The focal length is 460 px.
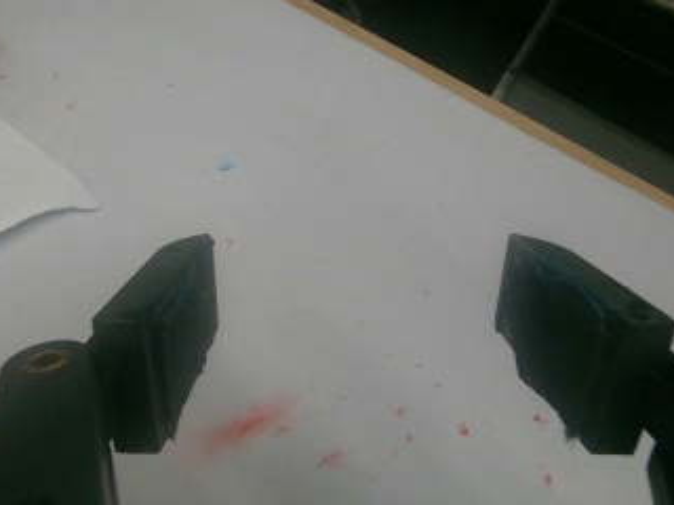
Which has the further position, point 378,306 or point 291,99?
point 291,99

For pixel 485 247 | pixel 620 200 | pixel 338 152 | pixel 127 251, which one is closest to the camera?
pixel 127 251

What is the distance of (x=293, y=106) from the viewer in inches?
12.96

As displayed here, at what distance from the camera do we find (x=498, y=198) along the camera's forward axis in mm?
326

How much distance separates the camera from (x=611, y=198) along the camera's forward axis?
0.384 metres

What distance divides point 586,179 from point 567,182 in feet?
0.092

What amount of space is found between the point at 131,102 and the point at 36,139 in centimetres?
6.5

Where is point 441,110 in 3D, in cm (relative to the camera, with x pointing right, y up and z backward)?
(9.1, 12.4, -40.3)

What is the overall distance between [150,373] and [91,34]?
332mm

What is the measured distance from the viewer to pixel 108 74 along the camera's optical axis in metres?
0.286

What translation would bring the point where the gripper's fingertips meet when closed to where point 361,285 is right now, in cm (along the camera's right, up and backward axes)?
(0.7, -1.0, -11.2)

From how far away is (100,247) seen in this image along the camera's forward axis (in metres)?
0.192

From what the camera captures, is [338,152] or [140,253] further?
[338,152]

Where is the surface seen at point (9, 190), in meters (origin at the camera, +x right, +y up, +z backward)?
(-0.145, 0.027, -0.196)

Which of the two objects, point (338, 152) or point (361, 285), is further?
point (338, 152)

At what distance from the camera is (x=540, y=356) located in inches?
3.34

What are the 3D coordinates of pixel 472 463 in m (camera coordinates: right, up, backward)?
(0.052, -0.081, -0.177)

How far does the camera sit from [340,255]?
0.768 feet

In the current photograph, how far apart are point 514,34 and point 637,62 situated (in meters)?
0.378

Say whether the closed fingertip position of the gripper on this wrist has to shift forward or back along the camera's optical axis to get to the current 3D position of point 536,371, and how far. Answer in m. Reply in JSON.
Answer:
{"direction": "back", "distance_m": 0.026}

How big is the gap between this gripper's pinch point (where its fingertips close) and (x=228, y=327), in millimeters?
91

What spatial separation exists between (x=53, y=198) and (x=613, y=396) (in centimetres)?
21.8

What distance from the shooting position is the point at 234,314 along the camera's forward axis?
190mm

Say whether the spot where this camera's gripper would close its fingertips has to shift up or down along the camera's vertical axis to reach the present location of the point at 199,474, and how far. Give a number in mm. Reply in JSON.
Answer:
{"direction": "down", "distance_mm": 64}

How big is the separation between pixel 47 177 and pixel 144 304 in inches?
7.08

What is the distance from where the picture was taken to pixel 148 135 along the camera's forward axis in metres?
0.255

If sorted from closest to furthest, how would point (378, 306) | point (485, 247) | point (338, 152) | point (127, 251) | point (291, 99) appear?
point (127, 251)
point (378, 306)
point (485, 247)
point (338, 152)
point (291, 99)
